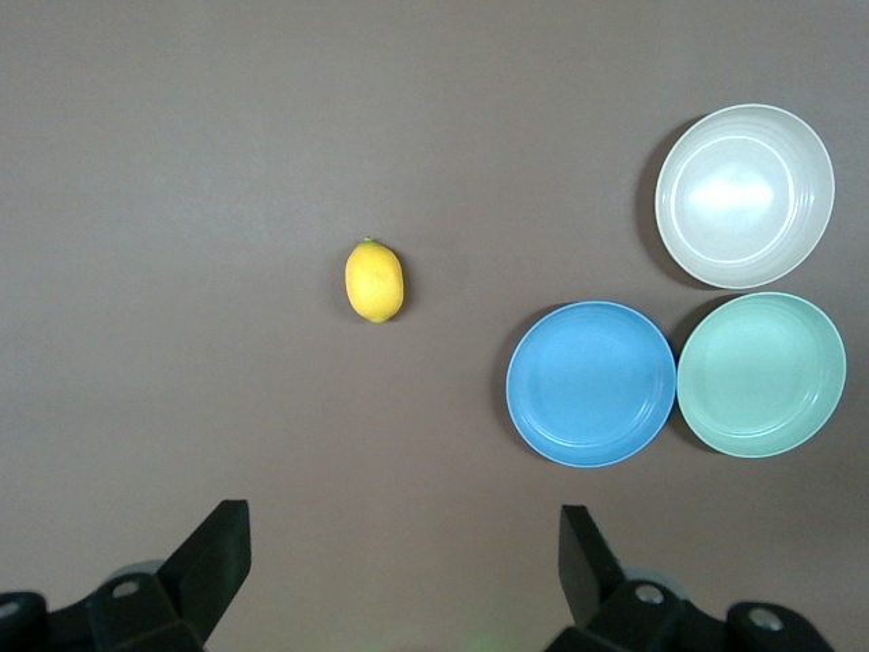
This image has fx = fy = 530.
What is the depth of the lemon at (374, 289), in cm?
56.2
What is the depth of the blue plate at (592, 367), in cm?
62.1
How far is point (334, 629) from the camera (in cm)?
68.3
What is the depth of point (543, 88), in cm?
57.9
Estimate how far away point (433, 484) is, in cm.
65.2
